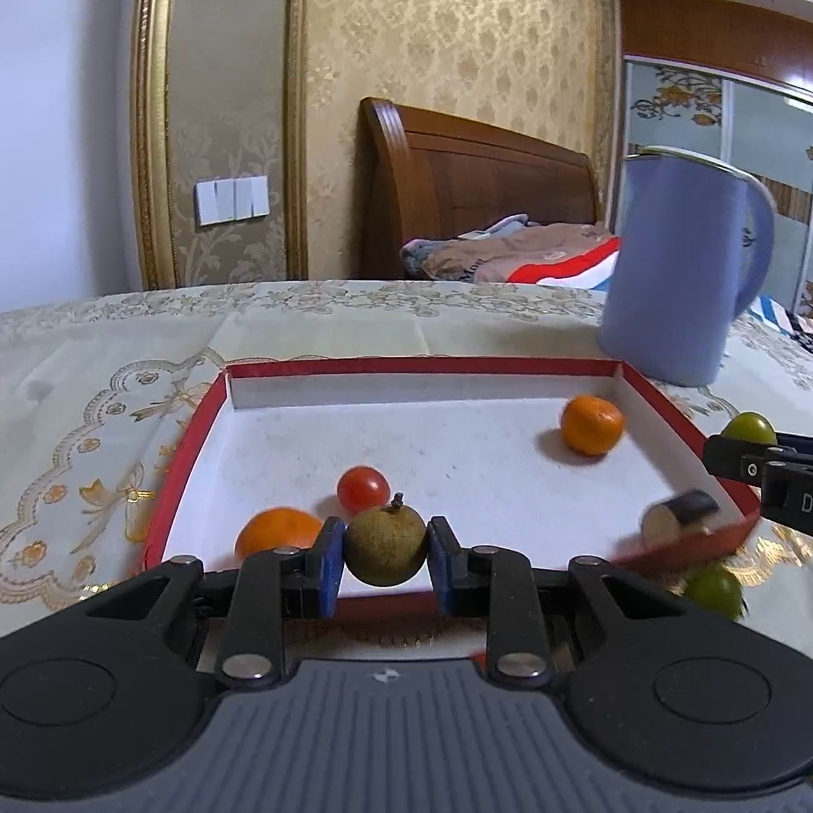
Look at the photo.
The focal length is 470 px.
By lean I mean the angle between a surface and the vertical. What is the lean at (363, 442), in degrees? 88 deg.
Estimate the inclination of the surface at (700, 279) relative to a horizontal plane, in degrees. 83 deg.
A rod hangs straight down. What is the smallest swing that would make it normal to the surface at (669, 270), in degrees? 83 deg.
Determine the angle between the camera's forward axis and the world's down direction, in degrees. 59 deg.
